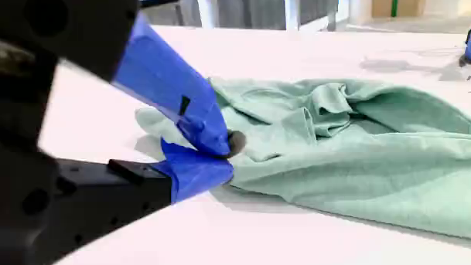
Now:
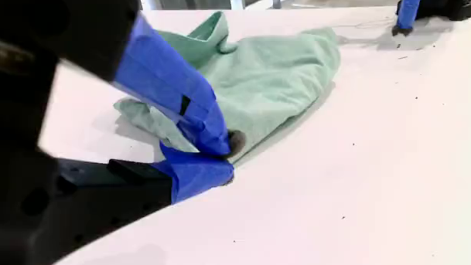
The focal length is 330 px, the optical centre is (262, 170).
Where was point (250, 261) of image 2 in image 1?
out of view
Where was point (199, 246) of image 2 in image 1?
out of view
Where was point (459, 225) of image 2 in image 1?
out of view
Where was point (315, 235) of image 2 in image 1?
out of view
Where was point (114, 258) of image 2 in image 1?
out of view
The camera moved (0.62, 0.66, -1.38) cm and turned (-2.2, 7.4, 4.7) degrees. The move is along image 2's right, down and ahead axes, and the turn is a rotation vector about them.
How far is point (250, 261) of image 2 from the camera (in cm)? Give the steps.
Match in image 1: out of view, so can't triangulate
Depth ≈ 15.7 cm
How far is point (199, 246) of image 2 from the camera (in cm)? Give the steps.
Match in image 1: out of view, so can't triangulate
Depth ≈ 16.8 cm
